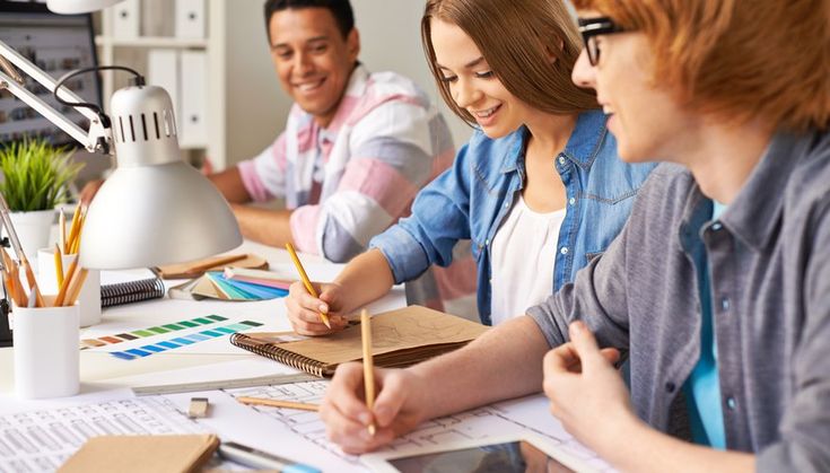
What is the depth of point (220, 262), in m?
2.002
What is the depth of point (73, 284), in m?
1.245
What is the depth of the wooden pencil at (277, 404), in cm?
120.1
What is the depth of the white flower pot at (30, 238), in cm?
207.2
